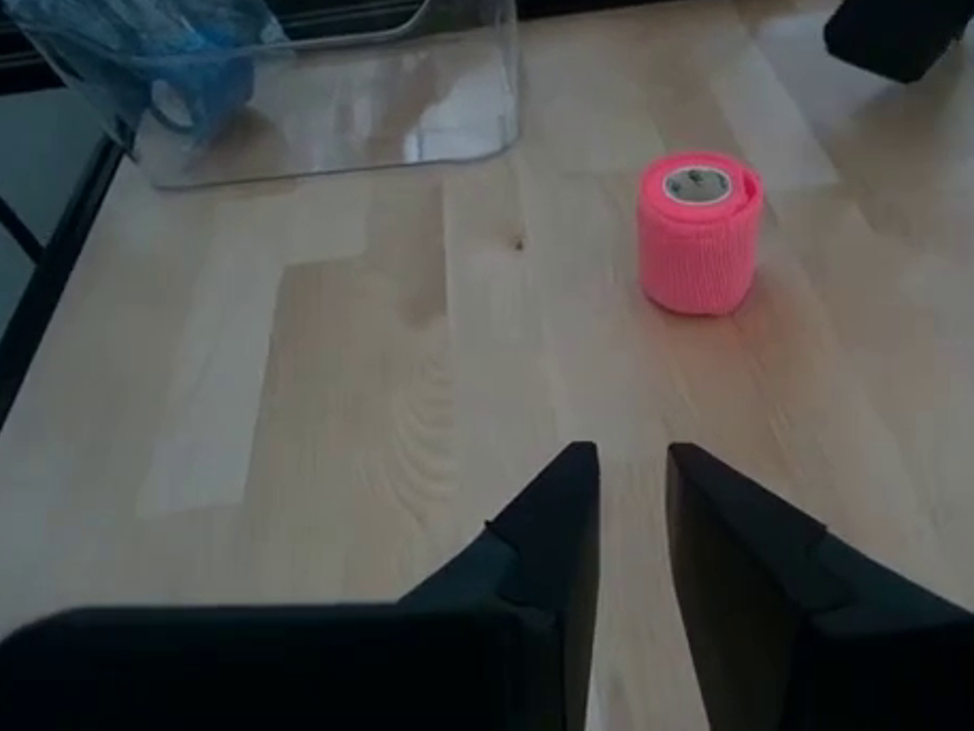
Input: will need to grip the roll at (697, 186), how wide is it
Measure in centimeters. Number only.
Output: 4.9
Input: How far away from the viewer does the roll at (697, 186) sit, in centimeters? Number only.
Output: 29.8
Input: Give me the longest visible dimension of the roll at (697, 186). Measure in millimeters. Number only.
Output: 71
